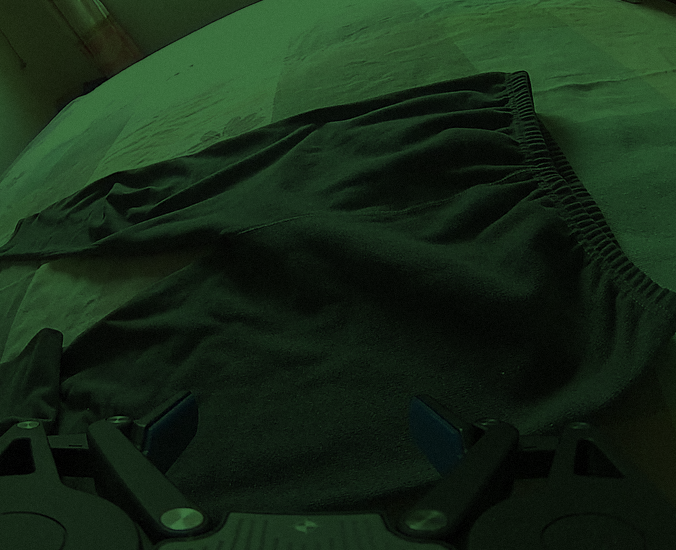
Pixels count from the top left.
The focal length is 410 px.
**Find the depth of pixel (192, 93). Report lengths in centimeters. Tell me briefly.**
Estimated at 65.8cm.

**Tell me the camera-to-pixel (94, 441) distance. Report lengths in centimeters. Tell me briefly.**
About 7.8cm.

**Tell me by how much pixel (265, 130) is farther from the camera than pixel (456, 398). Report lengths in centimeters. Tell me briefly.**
23.7cm behind.

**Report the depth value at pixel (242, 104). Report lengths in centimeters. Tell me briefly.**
Around 53.4cm.

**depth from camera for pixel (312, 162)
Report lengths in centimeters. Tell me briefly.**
I'd estimate 35.6cm.

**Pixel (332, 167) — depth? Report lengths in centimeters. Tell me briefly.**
It's roughly 33.8cm from the lens.

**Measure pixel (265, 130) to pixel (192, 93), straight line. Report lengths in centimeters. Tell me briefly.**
About 34.1cm.

